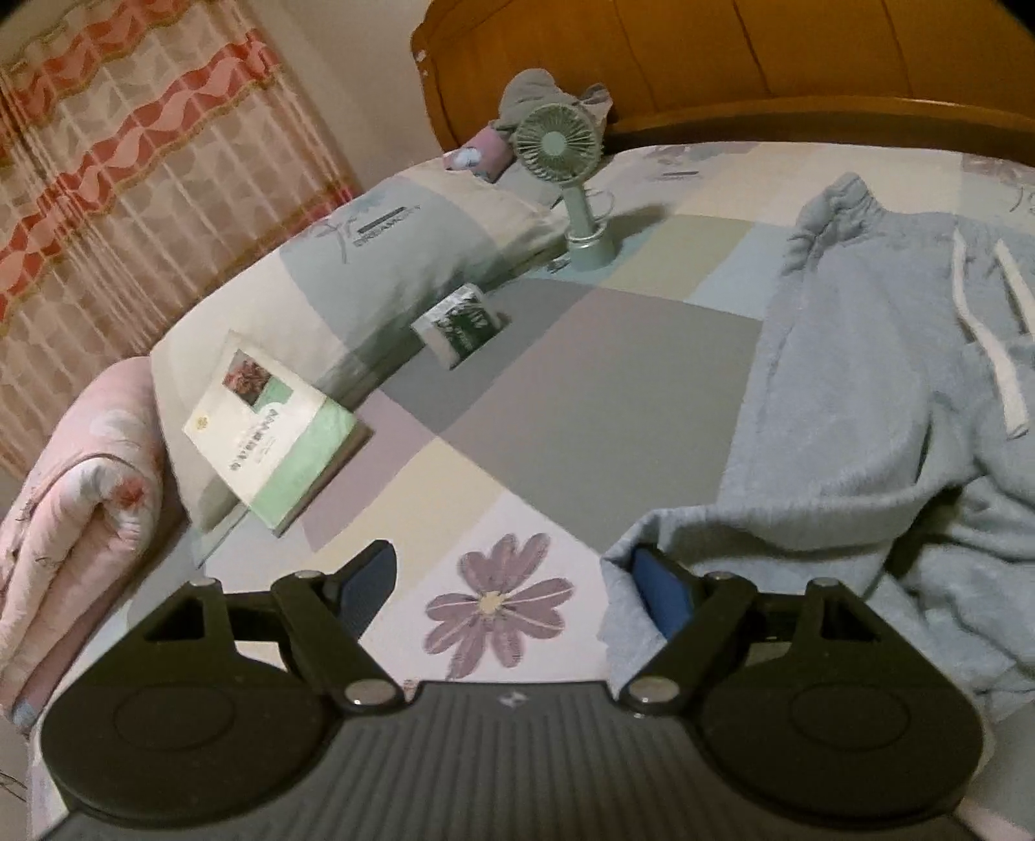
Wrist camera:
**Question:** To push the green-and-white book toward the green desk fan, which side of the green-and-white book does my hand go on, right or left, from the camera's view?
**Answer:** Left.

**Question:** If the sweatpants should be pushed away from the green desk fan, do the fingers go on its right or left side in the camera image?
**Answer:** Left.

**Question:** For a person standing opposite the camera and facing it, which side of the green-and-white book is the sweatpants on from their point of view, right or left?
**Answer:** Left.

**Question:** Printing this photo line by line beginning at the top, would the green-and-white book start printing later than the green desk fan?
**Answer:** Yes.

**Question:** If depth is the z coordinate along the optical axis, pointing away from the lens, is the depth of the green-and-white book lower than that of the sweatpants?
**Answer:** No.

